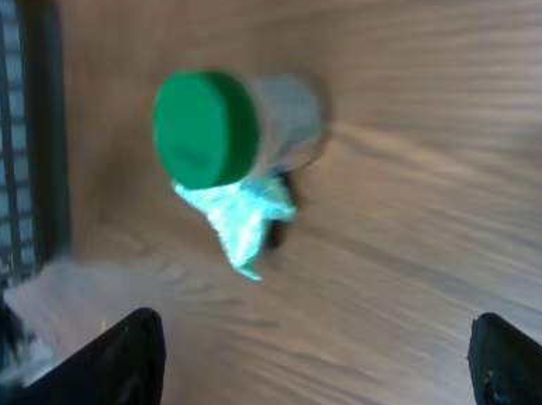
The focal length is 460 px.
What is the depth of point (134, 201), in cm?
45.7
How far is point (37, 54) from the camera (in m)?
0.49
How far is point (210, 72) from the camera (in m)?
0.24
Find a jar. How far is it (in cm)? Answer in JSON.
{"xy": [240, 128], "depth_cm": 23.3}
